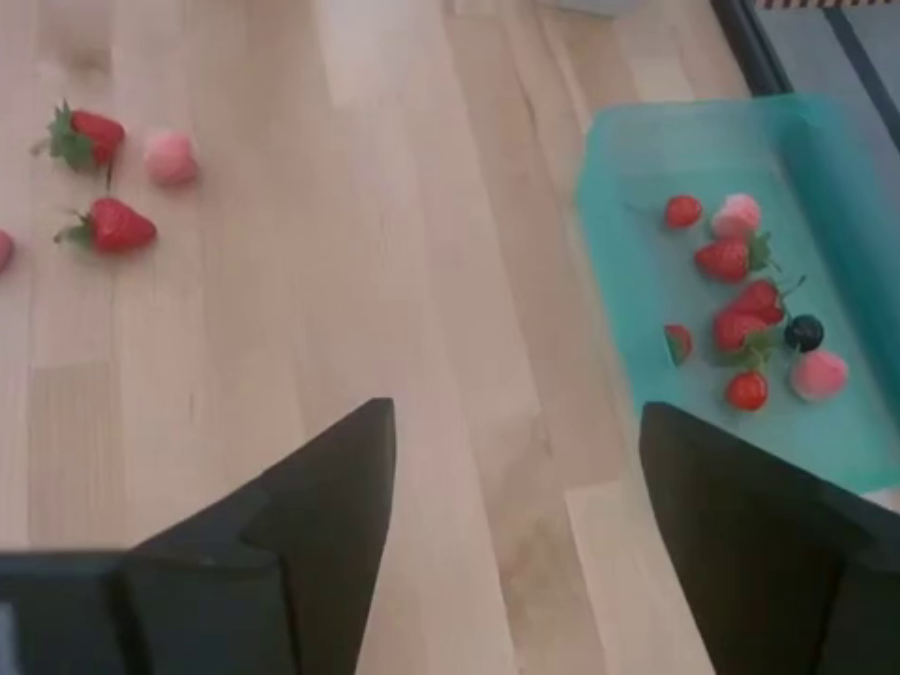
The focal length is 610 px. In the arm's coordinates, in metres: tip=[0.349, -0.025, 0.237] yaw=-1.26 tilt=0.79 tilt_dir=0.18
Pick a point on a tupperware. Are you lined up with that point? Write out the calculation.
Tupperware: pixel (790, 282)
Going straight down, the gripper lands at: (431, 552)
Gap right in the image ≈ 0.253 m
Gap up in the image ≈ 0.186 m
Image right, in the arm's axes = (cos(yaw), sin(yaw)) = (cos(-1.26), sin(-1.26)) = (0.306, -0.952)
Image up, in the arm's axes = (-sin(yaw), cos(yaw)) = (0.952, 0.306)
Move = gap right × image right + gap up × image up = 0.253 × (0.306, -0.952) + 0.186 × (0.952, 0.306) = (0.254, -0.184) m
New position = tip + move = (0.349, -0.025) + (0.254, -0.184) = (0.603, -0.209) m
Length of the move = √(0.254² + (-0.184)²) = 0.314 m
Lined up (within 0.02 m)? 0.314 ≥ 0.02, so no
